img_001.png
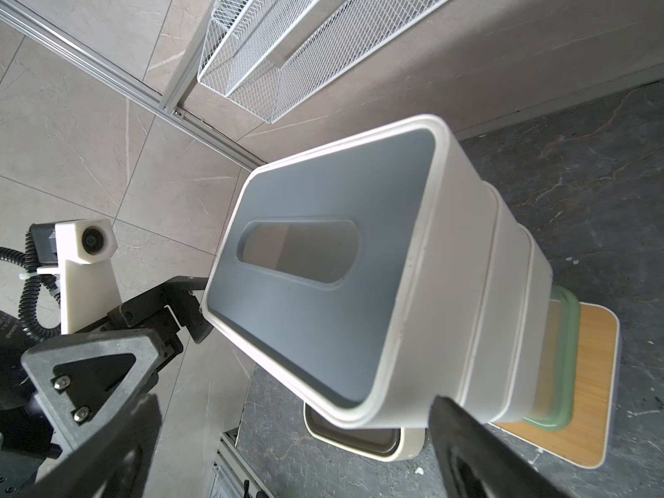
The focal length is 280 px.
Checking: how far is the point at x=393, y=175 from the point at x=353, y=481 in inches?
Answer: 20.7
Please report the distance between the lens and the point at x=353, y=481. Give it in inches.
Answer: 18.8
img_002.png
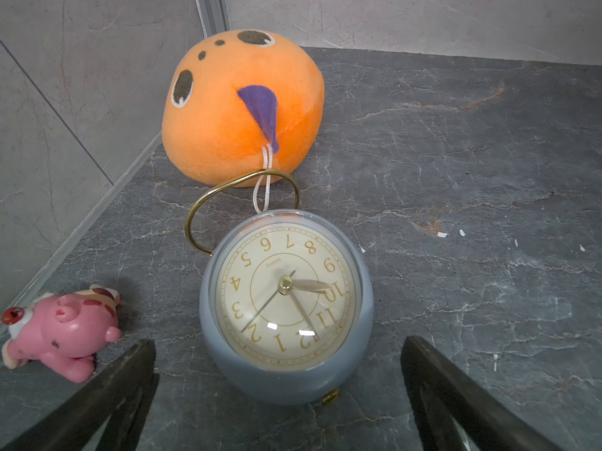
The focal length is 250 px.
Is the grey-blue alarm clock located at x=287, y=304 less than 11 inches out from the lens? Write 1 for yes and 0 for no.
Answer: 1
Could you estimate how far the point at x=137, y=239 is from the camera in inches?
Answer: 7.3
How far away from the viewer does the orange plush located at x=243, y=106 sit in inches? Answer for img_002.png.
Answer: 5.5
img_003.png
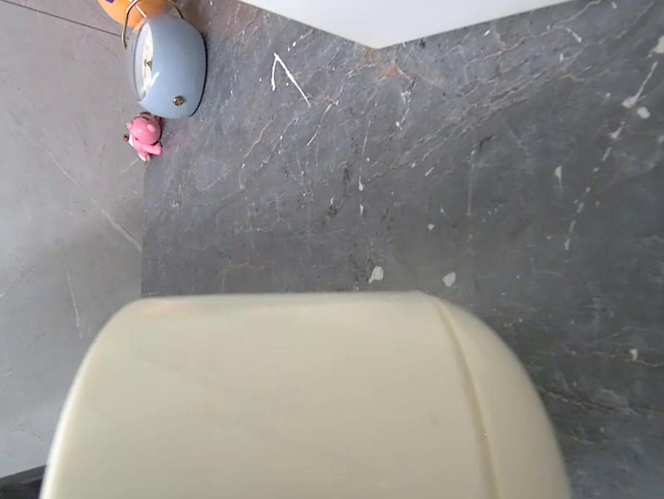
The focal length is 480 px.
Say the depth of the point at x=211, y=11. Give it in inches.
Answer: 18.8
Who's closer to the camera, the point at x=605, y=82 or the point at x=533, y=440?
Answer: point at x=533, y=440
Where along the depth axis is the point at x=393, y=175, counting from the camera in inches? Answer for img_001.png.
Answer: 5.2
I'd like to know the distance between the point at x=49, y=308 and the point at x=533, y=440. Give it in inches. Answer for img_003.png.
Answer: 28.7
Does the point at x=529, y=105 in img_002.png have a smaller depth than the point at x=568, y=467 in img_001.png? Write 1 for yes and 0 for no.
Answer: 1
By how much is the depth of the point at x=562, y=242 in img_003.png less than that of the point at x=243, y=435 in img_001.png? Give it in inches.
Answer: 20.0
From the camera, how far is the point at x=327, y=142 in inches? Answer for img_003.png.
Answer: 12.4
